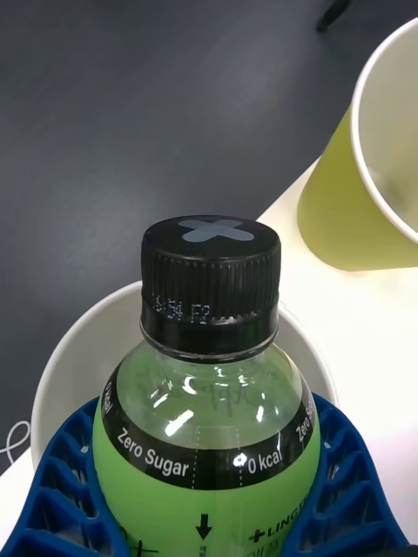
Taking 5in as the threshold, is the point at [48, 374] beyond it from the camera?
Yes

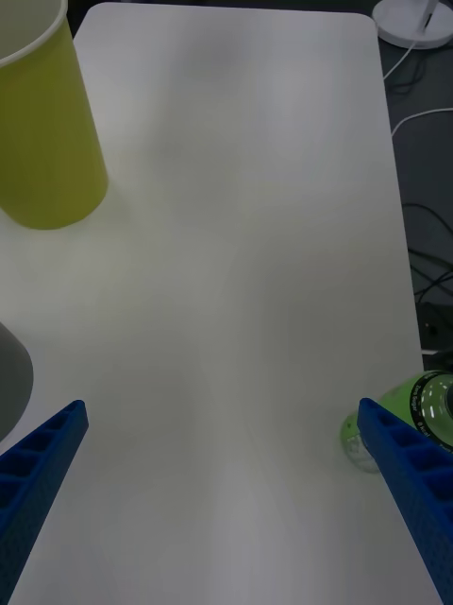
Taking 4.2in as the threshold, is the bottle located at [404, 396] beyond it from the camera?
Yes

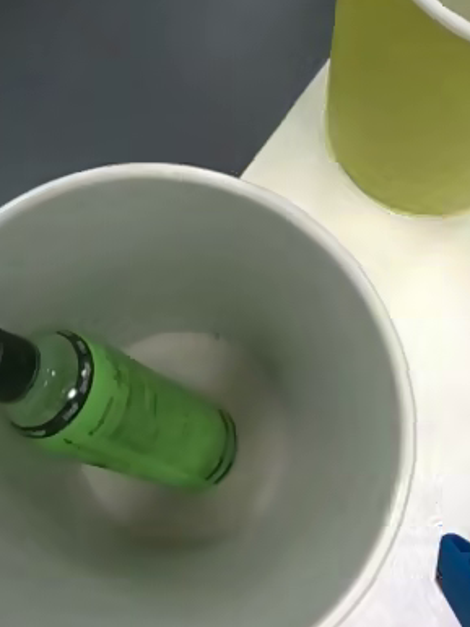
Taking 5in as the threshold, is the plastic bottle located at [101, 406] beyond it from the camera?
Yes

